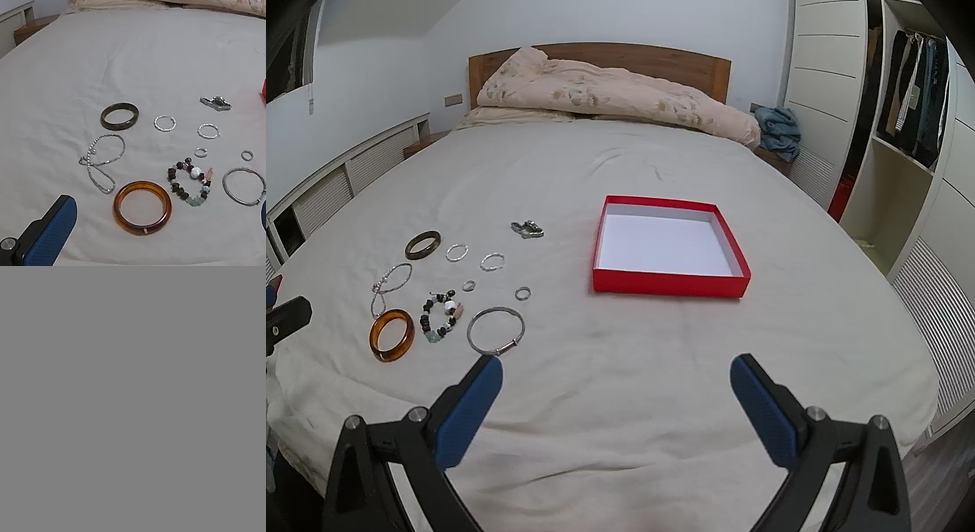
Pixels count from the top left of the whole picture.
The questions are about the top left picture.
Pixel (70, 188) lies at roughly 31.3 centimeters from the camera.
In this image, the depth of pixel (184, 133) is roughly 38.1 centimeters.
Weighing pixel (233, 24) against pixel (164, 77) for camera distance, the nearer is pixel (164, 77).
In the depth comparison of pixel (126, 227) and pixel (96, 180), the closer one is pixel (126, 227).
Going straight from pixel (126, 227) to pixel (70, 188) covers 10.5 centimeters.
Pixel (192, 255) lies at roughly 22.4 centimeters from the camera.
